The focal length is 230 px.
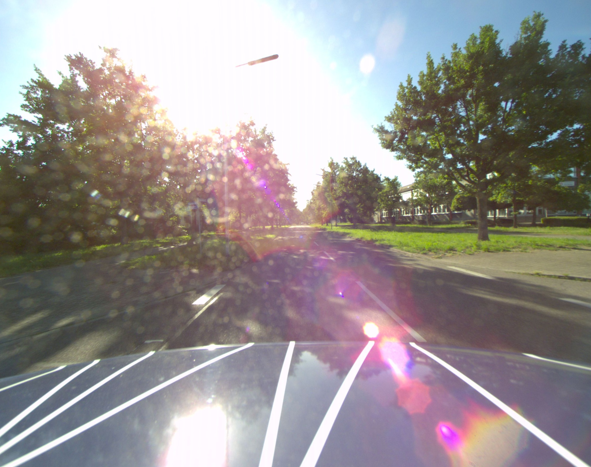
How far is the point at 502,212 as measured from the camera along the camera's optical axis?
30.2m

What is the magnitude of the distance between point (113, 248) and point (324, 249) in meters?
13.7

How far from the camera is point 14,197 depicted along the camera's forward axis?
42.3 feet

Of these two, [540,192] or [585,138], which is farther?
[540,192]

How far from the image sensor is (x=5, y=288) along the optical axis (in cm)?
664

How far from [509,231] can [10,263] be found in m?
30.9

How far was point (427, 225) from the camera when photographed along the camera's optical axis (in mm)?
34773

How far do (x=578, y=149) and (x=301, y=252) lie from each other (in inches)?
456

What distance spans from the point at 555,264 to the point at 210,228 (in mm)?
44425

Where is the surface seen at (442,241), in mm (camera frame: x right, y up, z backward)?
(9643, -476, -15506)

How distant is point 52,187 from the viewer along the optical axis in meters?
11.9

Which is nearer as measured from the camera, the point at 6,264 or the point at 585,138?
the point at 585,138

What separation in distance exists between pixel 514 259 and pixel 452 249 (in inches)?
82.2

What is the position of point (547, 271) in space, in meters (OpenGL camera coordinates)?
(7.40, -1.11, -7.00)

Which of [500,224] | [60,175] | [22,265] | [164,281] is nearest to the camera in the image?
[164,281]

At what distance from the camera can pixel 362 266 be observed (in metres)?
8.65

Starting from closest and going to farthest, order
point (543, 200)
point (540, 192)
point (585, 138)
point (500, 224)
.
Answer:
point (585, 138) < point (540, 192) < point (543, 200) < point (500, 224)

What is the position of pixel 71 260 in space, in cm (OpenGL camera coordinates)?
(-1043, -126, -1080)

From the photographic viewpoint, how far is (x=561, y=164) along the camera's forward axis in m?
11.8

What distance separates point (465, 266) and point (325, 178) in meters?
36.6

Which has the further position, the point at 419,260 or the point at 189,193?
the point at 189,193

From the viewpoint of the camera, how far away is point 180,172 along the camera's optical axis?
1722cm

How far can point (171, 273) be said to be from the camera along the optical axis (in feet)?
27.0
